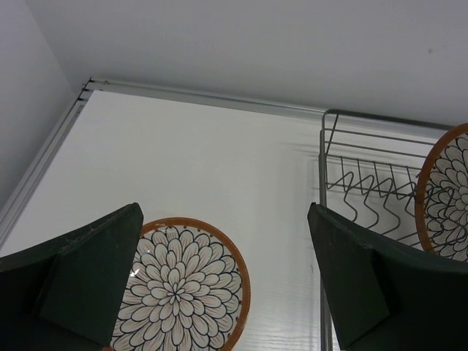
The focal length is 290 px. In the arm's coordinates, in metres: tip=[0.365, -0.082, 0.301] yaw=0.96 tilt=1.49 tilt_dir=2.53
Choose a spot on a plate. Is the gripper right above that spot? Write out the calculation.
Plate: at (186, 303)
Spot straight below the gripper: (212, 314)
Error right in the picture ≈ -0.036 m
Error up in the picture ≈ 0.014 m
Picture right, in the arm's axes = (cos(yaw), sin(yaw)) = (cos(0.96), sin(0.96)) = (0.574, 0.819)
Picture up, in the arm's axes = (-sin(yaw), cos(yaw)) = (-0.819, 0.574)
Move = error right * picture right + error up * picture up = -0.036 * (0.574, 0.819) + 0.014 * (-0.819, 0.574) = (-0.032, -0.021) m
New position = tip + move = (0.365, -0.082) + (-0.032, -0.021) = (0.333, -0.103) m
Distance to move = sqrt((-0.032)^2 + (-0.021)^2) = 0.038 m
Lined up (within 0.02 m)? 0.038 >= 0.02, so no
